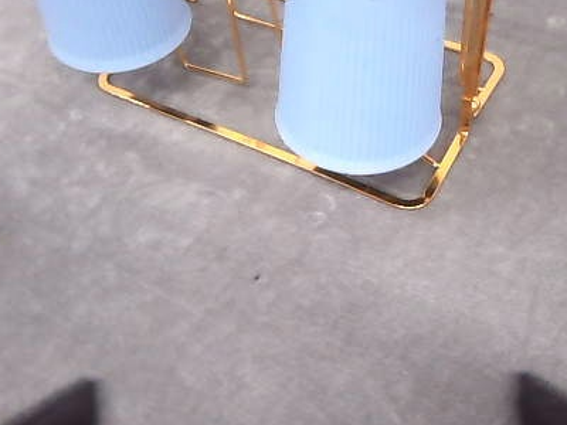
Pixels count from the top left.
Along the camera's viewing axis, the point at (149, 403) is 11.2 inches out.
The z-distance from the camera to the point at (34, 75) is 17.0 inches.
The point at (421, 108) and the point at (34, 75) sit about 10.6 inches from each other.
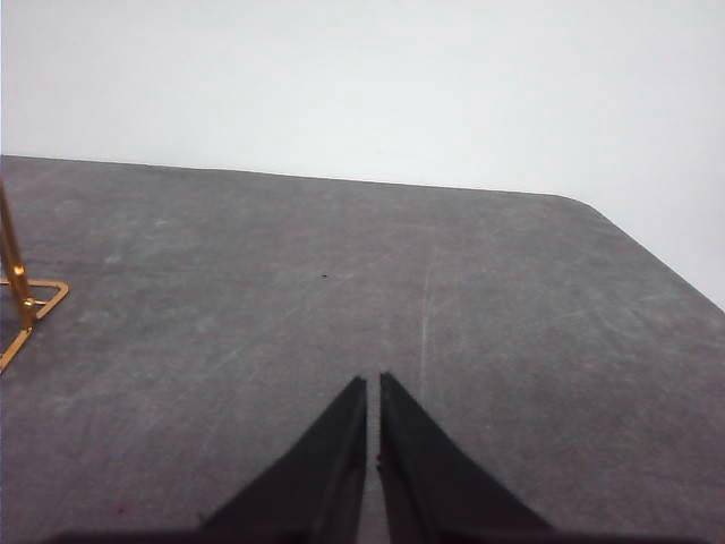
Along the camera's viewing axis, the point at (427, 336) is 15.5 inches out.
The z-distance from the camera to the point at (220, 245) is 19.6 inches.
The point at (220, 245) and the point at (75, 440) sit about 9.9 inches from each other.
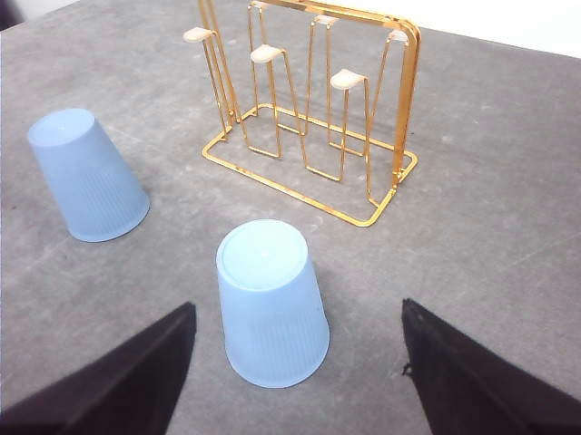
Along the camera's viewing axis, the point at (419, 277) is 14.1 inches out.
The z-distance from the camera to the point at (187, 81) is 24.2 inches.
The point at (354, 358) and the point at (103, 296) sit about 8.8 inches from each other.
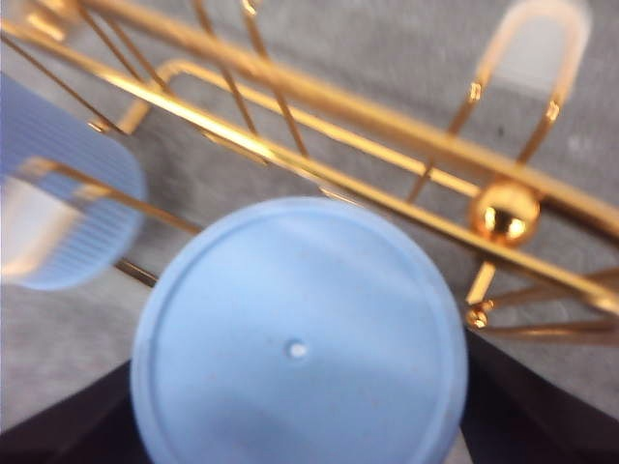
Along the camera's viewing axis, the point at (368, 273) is 3.3 inches out.
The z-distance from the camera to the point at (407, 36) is 10.4 inches.
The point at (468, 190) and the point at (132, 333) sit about 7.8 inches from each other.
